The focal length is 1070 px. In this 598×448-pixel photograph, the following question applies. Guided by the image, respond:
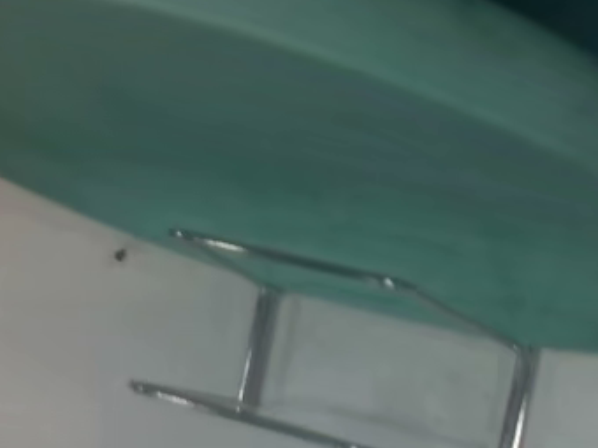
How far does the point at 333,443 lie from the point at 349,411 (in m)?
0.011

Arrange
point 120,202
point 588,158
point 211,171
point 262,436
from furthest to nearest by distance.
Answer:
1. point 262,436
2. point 120,202
3. point 211,171
4. point 588,158

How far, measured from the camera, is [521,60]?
15.7 cm

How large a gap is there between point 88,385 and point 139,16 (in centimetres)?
23.4

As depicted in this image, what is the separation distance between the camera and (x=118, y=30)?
0.533ft

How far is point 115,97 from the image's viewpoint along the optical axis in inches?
7.70

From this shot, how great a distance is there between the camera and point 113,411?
1.185 ft

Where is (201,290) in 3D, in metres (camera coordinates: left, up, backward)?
(0.033, -0.023, -0.361)

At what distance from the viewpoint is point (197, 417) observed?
0.351 meters

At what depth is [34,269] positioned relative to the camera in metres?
0.385

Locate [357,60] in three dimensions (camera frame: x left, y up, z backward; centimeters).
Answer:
(-0.8, 2.2, -14.7)

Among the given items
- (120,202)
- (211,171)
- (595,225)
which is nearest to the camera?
(595,225)

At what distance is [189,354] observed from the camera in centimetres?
35.7

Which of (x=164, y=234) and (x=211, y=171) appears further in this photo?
(x=164, y=234)

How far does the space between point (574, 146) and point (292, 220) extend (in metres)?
0.100

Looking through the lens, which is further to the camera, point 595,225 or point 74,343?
point 74,343

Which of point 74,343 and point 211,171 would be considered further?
point 74,343

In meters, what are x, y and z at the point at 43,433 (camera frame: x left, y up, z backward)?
(0.087, -0.072, -0.368)

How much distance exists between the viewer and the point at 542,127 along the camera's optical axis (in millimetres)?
151

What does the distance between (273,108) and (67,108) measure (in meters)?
0.057

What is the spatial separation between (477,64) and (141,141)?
8.7 cm

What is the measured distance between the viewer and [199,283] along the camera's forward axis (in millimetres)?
362

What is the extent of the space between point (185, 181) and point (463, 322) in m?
0.106
